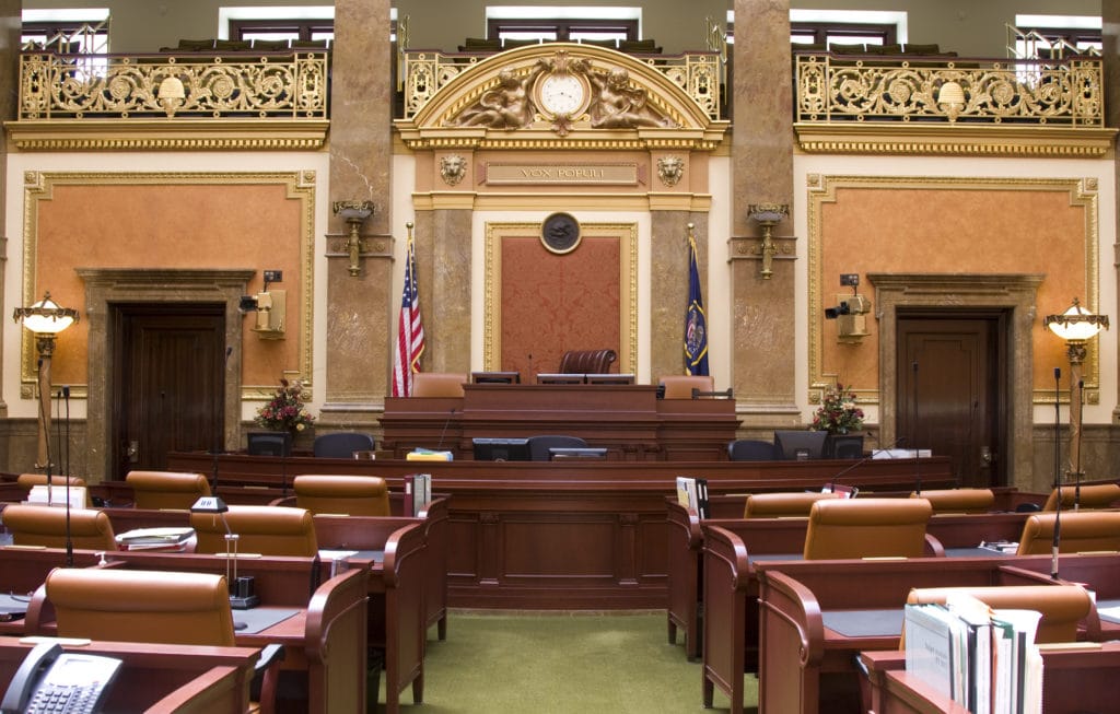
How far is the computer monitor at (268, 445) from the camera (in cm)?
835.9
